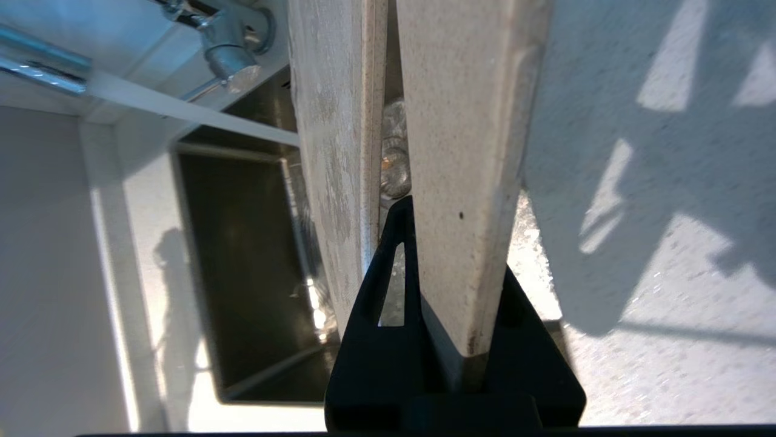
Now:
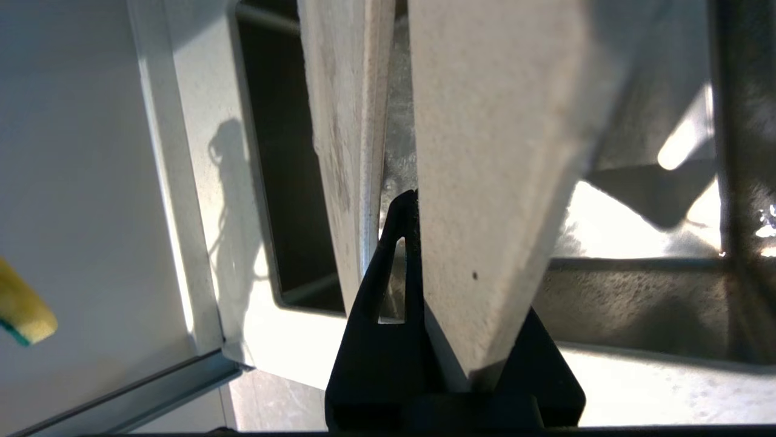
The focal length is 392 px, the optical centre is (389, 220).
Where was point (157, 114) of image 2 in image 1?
[108, 233]
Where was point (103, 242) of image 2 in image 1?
[51, 355]
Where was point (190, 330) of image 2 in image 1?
[136, 433]
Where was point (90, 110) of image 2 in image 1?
[46, 236]
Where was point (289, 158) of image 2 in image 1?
[225, 261]
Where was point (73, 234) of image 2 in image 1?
[20, 351]
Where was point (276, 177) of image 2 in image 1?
[213, 278]
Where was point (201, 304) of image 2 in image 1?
[147, 405]
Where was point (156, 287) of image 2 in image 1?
[102, 393]
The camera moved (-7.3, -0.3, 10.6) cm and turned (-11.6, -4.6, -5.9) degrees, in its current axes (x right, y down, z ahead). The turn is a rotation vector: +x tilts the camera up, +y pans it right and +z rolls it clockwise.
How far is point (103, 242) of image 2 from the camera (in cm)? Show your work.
In image 1: (51, 355)
Lens distortion: small
Without the rotation = (51, 355) rotated by (11.6, 4.6, 5.9) degrees = (107, 236)
Shift in y = 236 − 242 = -6 px, too small to triangulate
Depth ≈ 53.3 cm
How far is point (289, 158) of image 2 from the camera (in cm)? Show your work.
In image 1: (225, 261)
Lens distortion: small
Without the rotation = (225, 261) rotated by (11.6, 4.6, 5.9) degrees = (261, 166)
Shift in x = 261 − 289 = -28 px
Pixels from centre = 261 − 389 = -128 px
Depth = (focal length × move right − pixels from centre × move ahead) ÷ shift = (392 × (-7.3) − (-128) × 10.6) ÷ (-28) = (-2861.6 − (-1356.8)) ÷ (-28) = -1504.8 ÷ (-28) = 53.7 cm
